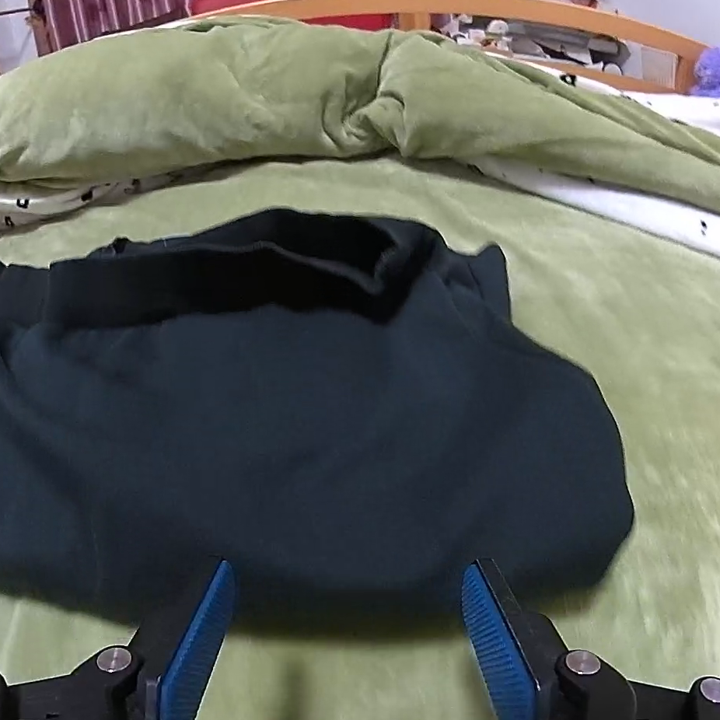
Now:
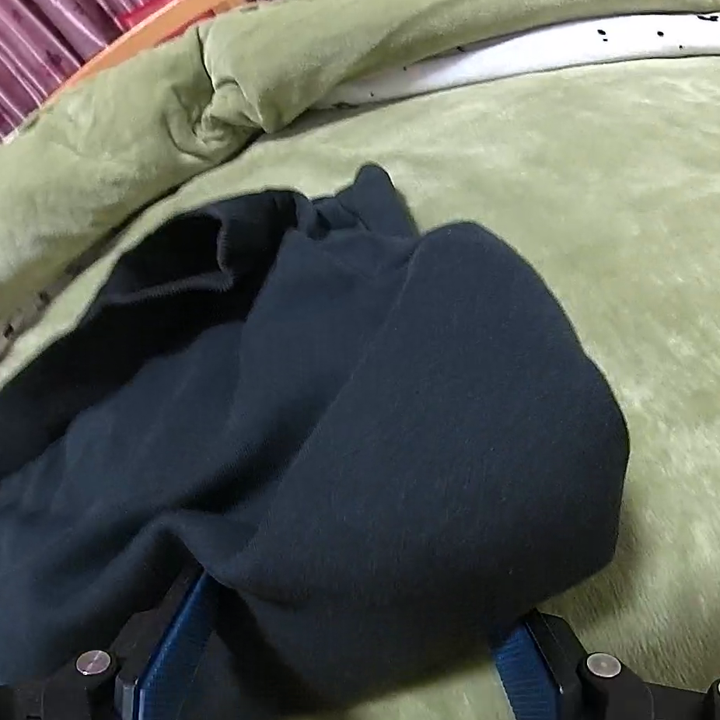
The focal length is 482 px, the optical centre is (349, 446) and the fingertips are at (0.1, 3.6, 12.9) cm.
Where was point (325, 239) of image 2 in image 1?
[452, 291]
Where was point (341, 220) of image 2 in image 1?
[465, 279]
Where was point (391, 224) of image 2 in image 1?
[498, 303]
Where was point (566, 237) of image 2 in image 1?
[609, 374]
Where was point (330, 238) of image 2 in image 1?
[455, 291]
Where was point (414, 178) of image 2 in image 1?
[517, 270]
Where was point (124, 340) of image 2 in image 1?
[257, 279]
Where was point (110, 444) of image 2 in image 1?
[224, 358]
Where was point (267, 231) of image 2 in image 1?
[408, 256]
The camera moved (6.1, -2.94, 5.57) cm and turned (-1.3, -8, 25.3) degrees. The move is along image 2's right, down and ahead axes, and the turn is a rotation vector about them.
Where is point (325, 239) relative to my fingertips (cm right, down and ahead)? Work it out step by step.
Same point in image 1: (452, 291)
Lens distortion: small
With the camera's turn undone = (452, 291) rotated by (1.3, 8, -25.3) degrees = (441, 229)
Shift in x = 441 - 325 = 116 px
Pixels from centre = 441 - 349 = 92 px
Depth = (focal length × move right - pixels from centre × move ahead) / shift = (482 × 6.1 - 92 × 5.57) / 116 = (2940.2 - 512.44) / 116 = 2427.76 / 116 = 20.9 cm
Right of the camera ≈ -1.1 cm
Down from the camera ≈ -9.6 cm
Offset = (right, down, depth) - fingertips = (-1.1, -9.6, 20.9) - (0.1, 3.6, 12.9) = (-1.2, -13.2, 8.0) cm
Would the fingertips close on that exact spot? no
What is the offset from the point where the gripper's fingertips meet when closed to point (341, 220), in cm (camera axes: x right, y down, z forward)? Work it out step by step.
Same point in image 1: (465, 279)
Lens distortion: large, but it mostly cancels out here
With the camera's turn undone = (465, 279) rotated by (1.3, 8, -25.3) degrees = (448, 211)
Shift in x = 448 - 341 = 107 px
Pixels from centre = 448 - 349 = 99 px
Depth = (focal length × move right - pixels from centre × move ahead) / shift = (482 × 6.1 - 99 × 5.57) / 107 = (2940.2 - 551.43) / 107 = 2388.77 / 107 = 22.3 cm
Right of the camera ≈ -0.4 cm
Down from the camera ≈ -11.4 cm
Offset = (right, down, depth) - fingertips = (-0.4, -11.4, 22.3) - (0.1, 3.6, 12.9) = (-0.5, -15.0, 9.4) cm
Would the fingertips close on that exact spot? no
